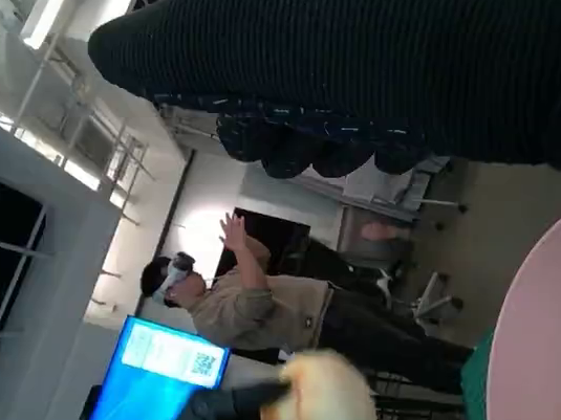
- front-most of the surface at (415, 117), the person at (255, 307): The surface at (415, 117).
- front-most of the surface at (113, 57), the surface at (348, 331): The surface at (113, 57).
